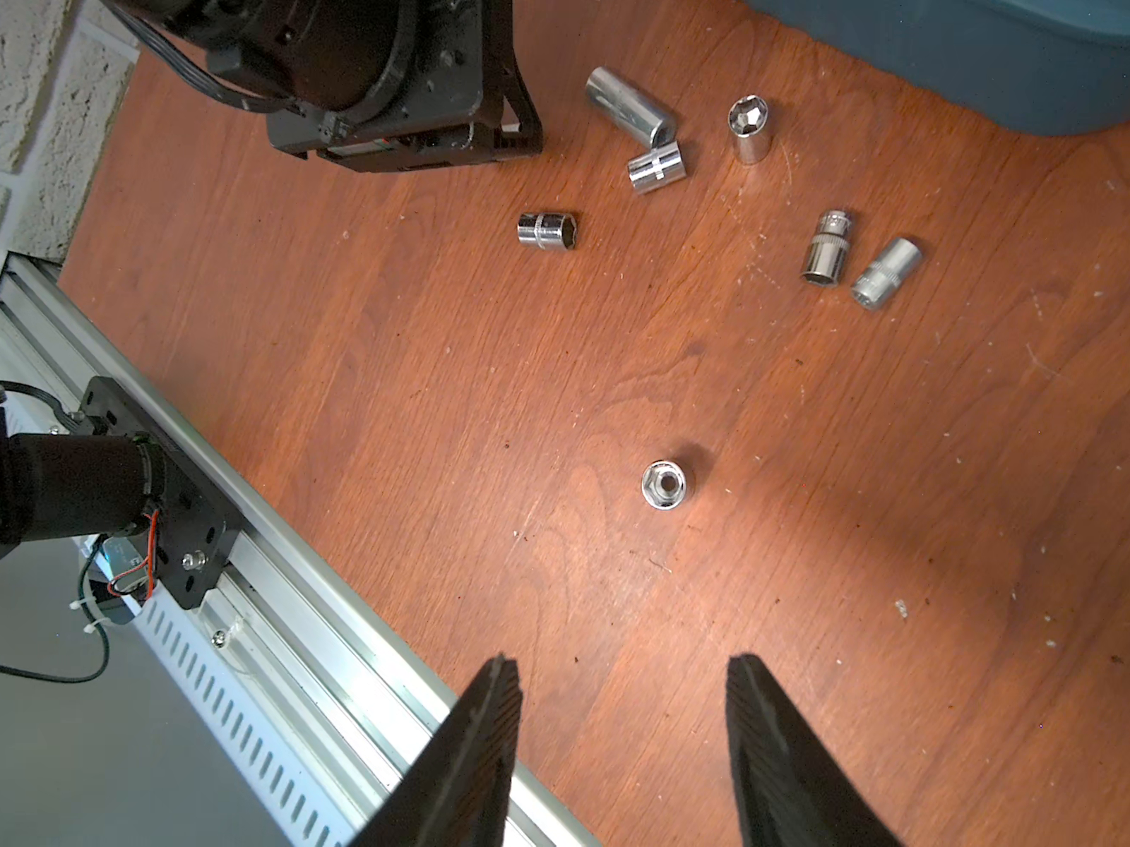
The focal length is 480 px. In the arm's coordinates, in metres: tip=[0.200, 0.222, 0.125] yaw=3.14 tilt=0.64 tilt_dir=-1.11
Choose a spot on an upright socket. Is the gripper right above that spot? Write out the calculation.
Upright socket: at (664, 484)
Where the gripper would land: (718, 570)
Offset right in the image ≈ -0.021 m
Offset up in the image ≈ 0.035 m
Image right, in the arm's axes = (cos(yaw), sin(yaw)) = (cos(3.14), sin(3.14)) = (-1.000, 0.002)
Image up, in the arm's axes = (-sin(yaw), cos(yaw)) = (-0.002, -1.000)
Move = offset right × image right + offset up × image up = -0.021 × (-1.000, 0.002) + 0.035 × (-0.002, -1.000) = (0.021, -0.035) m
Goal = tip + move = (0.200, 0.222) + (0.021, -0.035) = (0.221, 0.187) m
Length of the move = √(0.021² + (-0.035)²) = 0.041 m
Lined up (within 0.02 m)? 0.041 ≥ 0.02, so no
